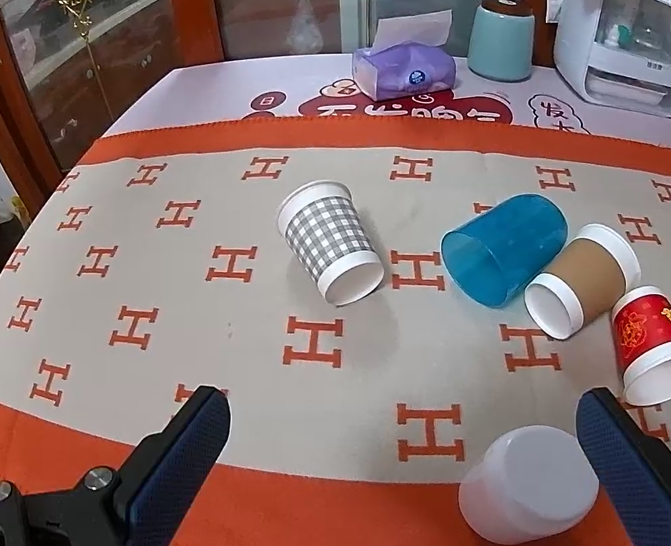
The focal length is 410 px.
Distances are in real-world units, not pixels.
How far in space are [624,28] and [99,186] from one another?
81.1 cm

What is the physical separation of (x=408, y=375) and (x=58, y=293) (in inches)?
14.83

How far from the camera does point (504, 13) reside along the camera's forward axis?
0.52 metres

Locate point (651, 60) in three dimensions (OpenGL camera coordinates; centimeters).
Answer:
(47.9, 34.1, -44.3)

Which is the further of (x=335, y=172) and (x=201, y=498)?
(x=335, y=172)

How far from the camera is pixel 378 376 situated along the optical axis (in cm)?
29.9

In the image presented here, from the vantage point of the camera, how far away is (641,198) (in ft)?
1.30

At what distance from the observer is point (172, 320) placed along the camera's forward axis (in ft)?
1.14

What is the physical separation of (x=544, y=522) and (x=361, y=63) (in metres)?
0.59

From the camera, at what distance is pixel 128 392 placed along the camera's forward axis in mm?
306

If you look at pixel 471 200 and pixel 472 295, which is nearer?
pixel 472 295

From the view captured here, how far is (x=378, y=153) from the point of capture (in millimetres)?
477

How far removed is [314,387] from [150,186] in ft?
1.13

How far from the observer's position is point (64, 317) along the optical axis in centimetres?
36.2

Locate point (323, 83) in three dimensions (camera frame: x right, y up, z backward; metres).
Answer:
(-0.027, 0.307, -0.626)

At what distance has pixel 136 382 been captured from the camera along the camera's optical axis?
0.31 metres

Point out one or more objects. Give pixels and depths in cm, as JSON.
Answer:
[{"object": "purple tissue pack", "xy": [404, 71], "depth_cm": 54.0}, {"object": "white plastic cup", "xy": [528, 485], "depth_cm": 15.7}, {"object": "brown-sleeved cup", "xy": [585, 281], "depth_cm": 26.8}, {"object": "grey checked paper cup", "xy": [331, 242], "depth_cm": 31.2}, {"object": "red paper cup", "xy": [656, 343], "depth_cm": 22.1}, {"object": "teal jar", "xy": [501, 39], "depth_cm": 54.4}]
